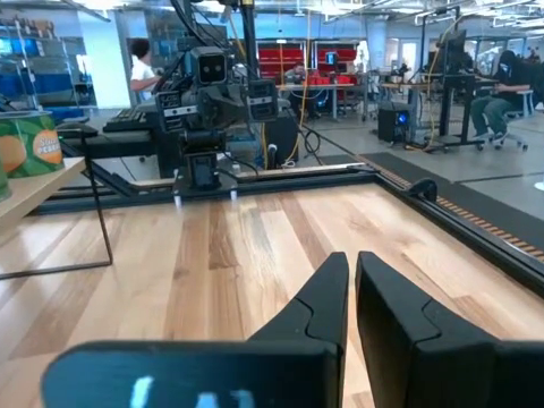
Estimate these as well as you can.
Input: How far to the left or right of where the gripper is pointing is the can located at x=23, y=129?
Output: For the can located at x=23, y=129: 295 millimeters left.
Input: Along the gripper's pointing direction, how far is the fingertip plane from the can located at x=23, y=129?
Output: 262 millimeters along the approach axis.
